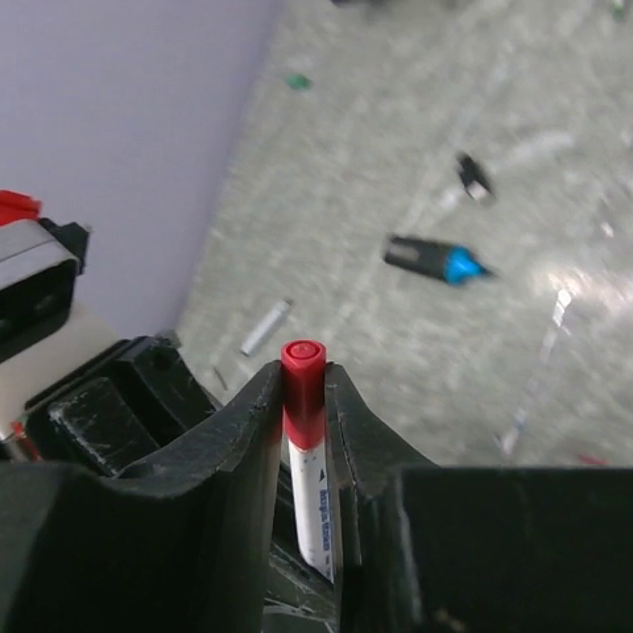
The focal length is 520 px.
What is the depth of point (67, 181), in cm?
61.9
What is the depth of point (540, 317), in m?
0.317
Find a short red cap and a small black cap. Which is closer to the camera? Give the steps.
Short red cap: at (302, 383), depth ≈ 14.0 cm
Small black cap: at (474, 176), depth ≈ 36.3 cm
Comparison: 14.0 < 36.3
Closer: short red cap
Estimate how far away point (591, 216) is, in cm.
30.4
